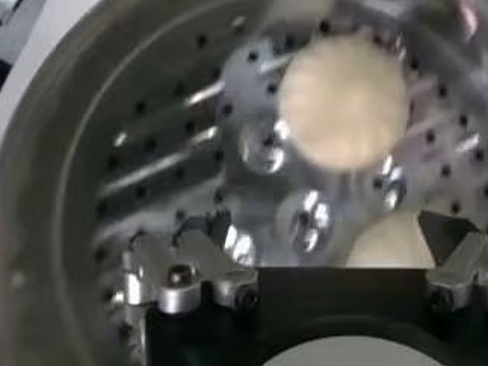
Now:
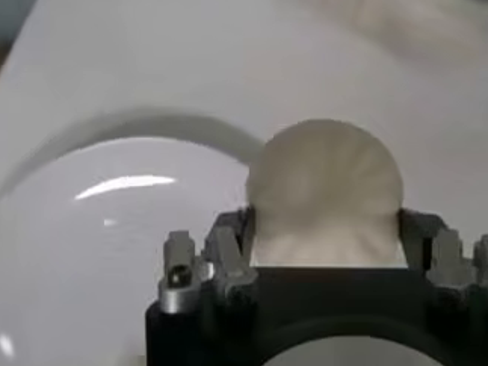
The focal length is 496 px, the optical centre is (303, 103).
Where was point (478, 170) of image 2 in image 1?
out of view
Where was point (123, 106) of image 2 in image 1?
out of view
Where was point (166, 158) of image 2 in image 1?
out of view
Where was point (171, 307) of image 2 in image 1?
on the gripper
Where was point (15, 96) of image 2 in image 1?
out of view
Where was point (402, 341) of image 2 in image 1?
on the gripper
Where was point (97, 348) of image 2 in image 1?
out of view
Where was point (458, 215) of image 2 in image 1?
out of view
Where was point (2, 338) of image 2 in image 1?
out of view
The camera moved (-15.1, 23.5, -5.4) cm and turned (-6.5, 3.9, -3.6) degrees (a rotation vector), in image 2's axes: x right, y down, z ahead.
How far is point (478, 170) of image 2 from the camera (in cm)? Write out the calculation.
In image 1: out of view, so can't triangulate
Estimated depth ≈ 51.2 cm
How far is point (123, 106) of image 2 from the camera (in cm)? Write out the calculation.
In image 1: out of view, so can't triangulate
Estimated depth ≈ 45.3 cm
